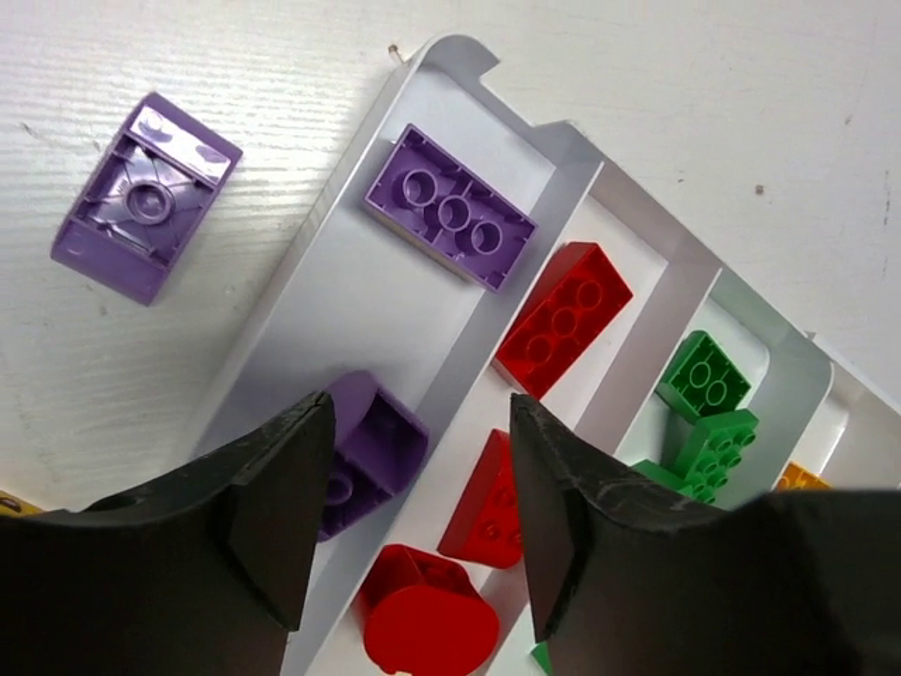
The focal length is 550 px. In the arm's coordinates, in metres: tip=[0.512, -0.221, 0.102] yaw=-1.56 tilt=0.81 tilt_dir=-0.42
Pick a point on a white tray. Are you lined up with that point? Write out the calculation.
White tray: pixel (355, 299)
Where the gripper would land if it went straight down: (348, 354)
Gap right in the image: about 0.003 m
Gap up in the image: about 0.022 m
Image right, in the arm's axes = (cos(yaw), sin(yaw)) = (cos(-1.56), sin(-1.56)) = (0.011, -1.000)
Image up, in the arm's axes = (-sin(yaw), cos(yaw)) = (1.000, 0.011)
Move = gap right * image right + gap up * image up = 0.003 * (0.011, -1.000) + 0.022 * (1.000, 0.011) = (0.022, -0.003) m
Target = tip + move = (0.512, -0.221) + (0.022, -0.003) = (0.534, -0.224) m
Length of the move = sqrt(0.022^2 + (-0.003)^2) = 0.022 m
Lined up (within 0.02 m)? 0.022 >= 0.02, so no
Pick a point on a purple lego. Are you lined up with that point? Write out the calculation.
Purple lego: pixel (158, 179)
Where the gripper would land if it went straight down: (348, 354)
Gap right in the image: about -0.063 m
Gap up in the image: about 0.064 m
Image right, in the arm's axes = (cos(yaw), sin(yaw)) = (cos(-1.56), sin(-1.56)) = (0.011, -1.000)
Image up, in the arm's axes = (-sin(yaw), cos(yaw)) = (1.000, 0.011)
Move = gap right * image right + gap up * image up = -0.063 * (0.011, -1.000) + 0.064 * (1.000, 0.011) = (0.063, 0.064) m
Target = tip + move = (0.512, -0.221) + (0.063, 0.064) = (0.575, -0.157) m
Length of the move = sqrt(0.063^2 + 0.064^2) = 0.090 m
Lined up (within 0.02 m)? 0.090 >= 0.02, so no
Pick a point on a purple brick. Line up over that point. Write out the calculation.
Purple brick: pixel (380, 437)
Where the gripper would land if it went straight down: (348, 354)
Gap right in the image: about 0.003 m
Gap up in the image: about -0.024 m
Image right, in the arm's axes = (cos(yaw), sin(yaw)) = (cos(-1.56), sin(-1.56)) = (0.011, -1.000)
Image up, in the arm's axes = (-sin(yaw), cos(yaw)) = (1.000, 0.011)
Move = gap right * image right + gap up * image up = 0.003 * (0.011, -1.000) + (-0.024) * (1.000, 0.011) = (-0.024, -0.003) m
Target = tip + move = (0.512, -0.221) + (-0.024, -0.003) = (0.488, -0.224) m
Length of the move = sqrt((-0.024)^2 + (-0.003)^2) = 0.024 m
Lined up to begin with (within 0.02 m)? 0.024 >= 0.02, so no
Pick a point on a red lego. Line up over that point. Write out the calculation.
Red lego: pixel (580, 292)
Where the gripper would land if it went straight down: (348, 354)
Gap right in the image: about 0.095 m
Gap up in the image: about 0.023 m
Image right, in the arm's axes = (cos(yaw), sin(yaw)) = (cos(-1.56), sin(-1.56)) = (0.011, -1.000)
Image up, in the arm's axes = (-sin(yaw), cos(yaw)) = (1.000, 0.011)
Move = gap right * image right + gap up * image up = 0.095 * (0.011, -1.000) + 0.023 * (1.000, 0.011) = (0.024, -0.095) m
Target = tip + move = (0.512, -0.221) + (0.024, -0.095) = (0.536, -0.316) m
Length of the move = sqrt(0.024^2 + (-0.095)^2) = 0.098 m
Lined up to begin with (within 0.02 m)? 0.098 >= 0.02, so no
